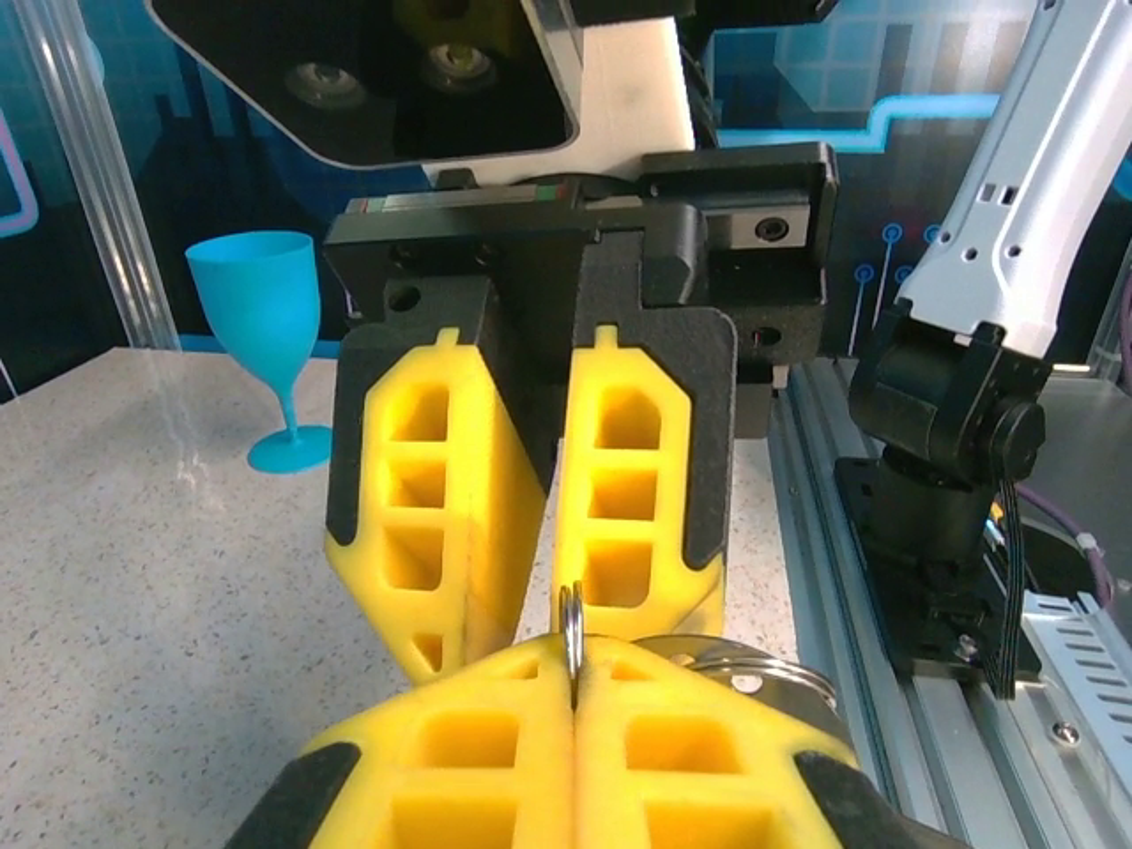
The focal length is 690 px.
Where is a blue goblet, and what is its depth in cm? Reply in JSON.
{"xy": [257, 278], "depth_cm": 44.9}
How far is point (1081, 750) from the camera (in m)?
0.303
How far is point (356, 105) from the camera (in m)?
0.088
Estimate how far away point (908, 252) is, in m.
0.646
